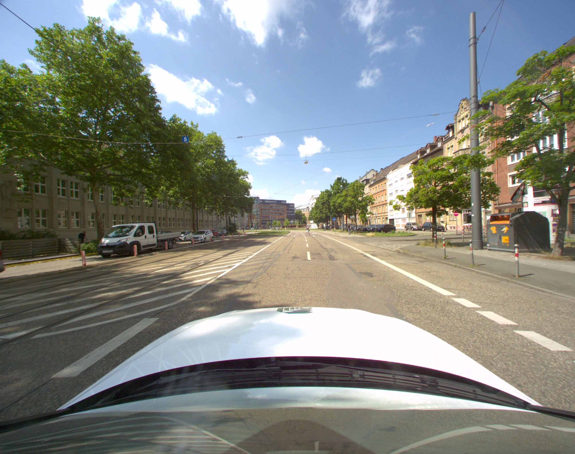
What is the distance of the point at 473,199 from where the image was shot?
10975mm

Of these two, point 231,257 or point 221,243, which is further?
point 221,243

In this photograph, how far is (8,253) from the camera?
7.92 m

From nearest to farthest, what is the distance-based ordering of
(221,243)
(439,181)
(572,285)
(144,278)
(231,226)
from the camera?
(572,285)
(144,278)
(439,181)
(221,243)
(231,226)

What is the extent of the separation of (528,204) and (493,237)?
3.63m

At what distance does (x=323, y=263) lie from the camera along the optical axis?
30.0ft

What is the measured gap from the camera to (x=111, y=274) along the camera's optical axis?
304 inches

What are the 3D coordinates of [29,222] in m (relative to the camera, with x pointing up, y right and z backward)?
(0.31, -28.32, -23.21)

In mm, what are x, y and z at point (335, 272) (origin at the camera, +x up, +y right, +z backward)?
(-1570, 1506, -7344)

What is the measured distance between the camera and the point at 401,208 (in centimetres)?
1515

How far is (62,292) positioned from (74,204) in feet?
93.1

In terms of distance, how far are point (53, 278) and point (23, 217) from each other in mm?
22284

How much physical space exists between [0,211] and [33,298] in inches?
946

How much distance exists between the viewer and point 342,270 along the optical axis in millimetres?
7633

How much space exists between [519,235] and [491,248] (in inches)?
48.6

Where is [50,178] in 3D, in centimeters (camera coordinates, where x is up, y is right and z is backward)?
(502, -2583, -2310)

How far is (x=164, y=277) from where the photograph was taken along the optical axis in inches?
279

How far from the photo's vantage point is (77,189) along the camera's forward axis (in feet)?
85.7

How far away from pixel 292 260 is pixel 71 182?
31.0 metres

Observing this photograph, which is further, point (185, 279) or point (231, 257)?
point (231, 257)

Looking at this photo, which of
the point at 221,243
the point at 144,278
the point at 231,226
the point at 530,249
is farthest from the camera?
the point at 231,226

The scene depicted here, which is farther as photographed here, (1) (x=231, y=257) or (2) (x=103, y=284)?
(1) (x=231, y=257)

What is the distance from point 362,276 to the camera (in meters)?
6.58
